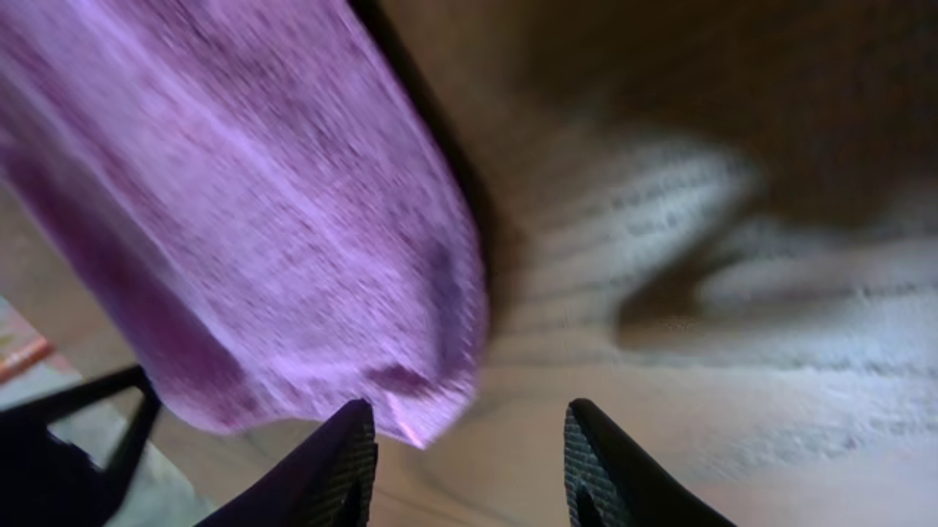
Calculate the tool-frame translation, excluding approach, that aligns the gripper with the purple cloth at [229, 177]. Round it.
Left 7 cm and up 4 cm.

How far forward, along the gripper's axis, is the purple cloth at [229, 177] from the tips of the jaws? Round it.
6 cm.

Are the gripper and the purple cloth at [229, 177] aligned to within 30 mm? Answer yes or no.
No.

